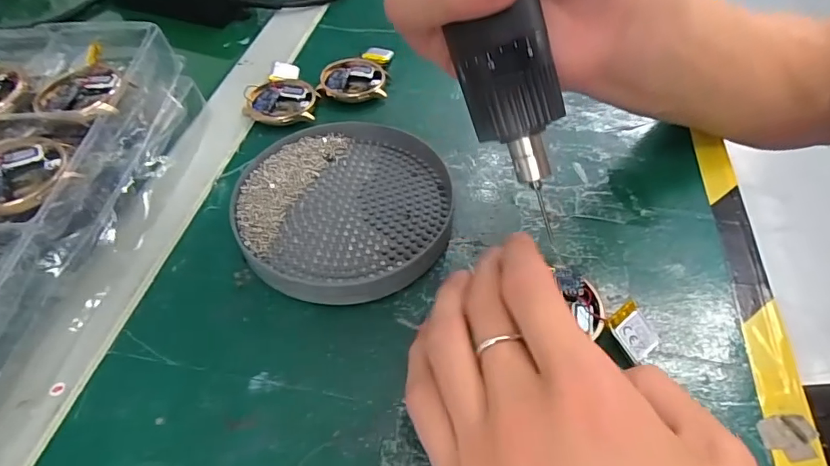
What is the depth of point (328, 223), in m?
0.24
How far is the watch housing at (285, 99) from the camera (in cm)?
31.5
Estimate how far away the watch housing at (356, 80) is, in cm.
33.3
